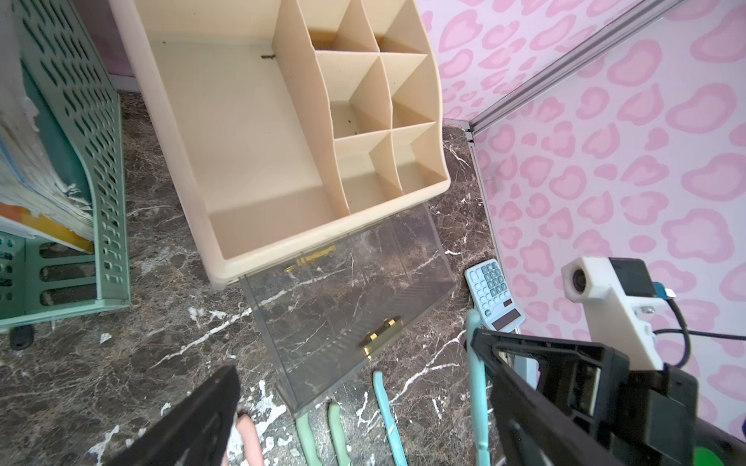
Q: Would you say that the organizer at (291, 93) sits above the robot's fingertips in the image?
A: yes
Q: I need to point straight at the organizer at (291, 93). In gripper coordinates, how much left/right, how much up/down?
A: left 56 mm and up 87 mm
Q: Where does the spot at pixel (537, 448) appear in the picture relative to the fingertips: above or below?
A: below
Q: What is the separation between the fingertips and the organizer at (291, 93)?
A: 193 mm
